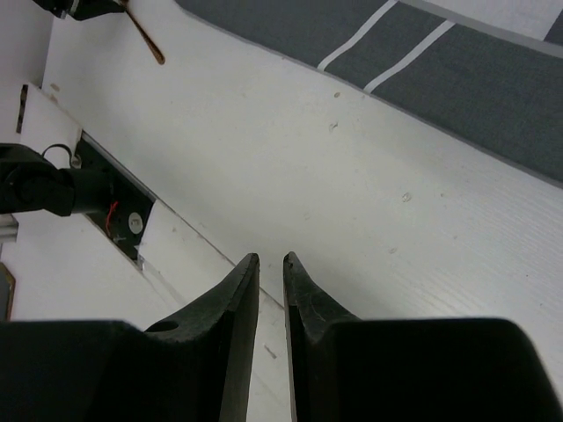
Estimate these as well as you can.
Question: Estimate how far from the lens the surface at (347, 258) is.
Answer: 31.4cm.

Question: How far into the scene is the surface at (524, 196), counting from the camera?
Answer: 23.6cm.

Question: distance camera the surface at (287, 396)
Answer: 36.3cm.

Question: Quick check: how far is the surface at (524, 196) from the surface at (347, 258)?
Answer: 14.3cm.

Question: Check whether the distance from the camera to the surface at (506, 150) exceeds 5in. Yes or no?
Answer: Yes.

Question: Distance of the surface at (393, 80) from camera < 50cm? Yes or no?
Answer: Yes.

